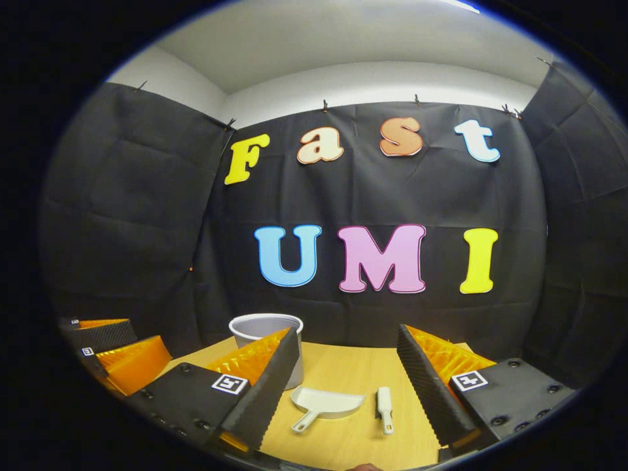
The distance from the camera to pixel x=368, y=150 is 82.7 centimetres.
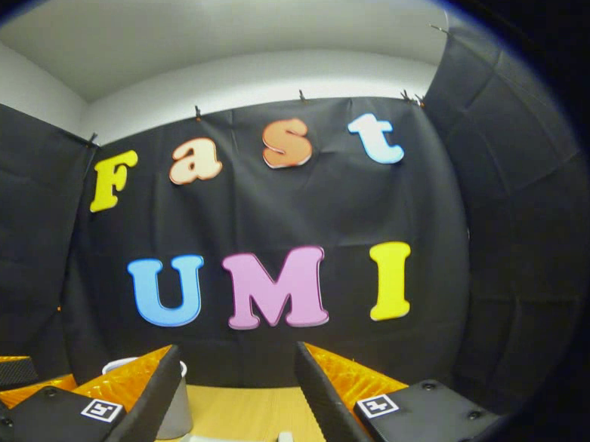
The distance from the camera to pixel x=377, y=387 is 7.5 centimetres.
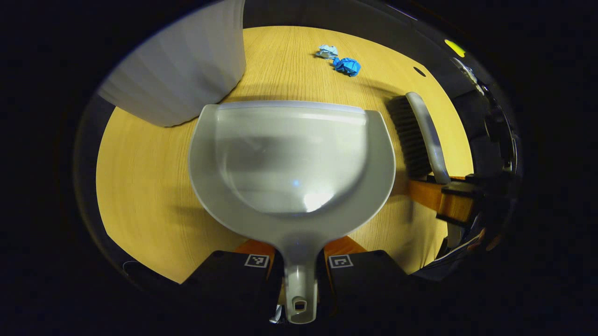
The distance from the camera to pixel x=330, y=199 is 15.1 centimetres.
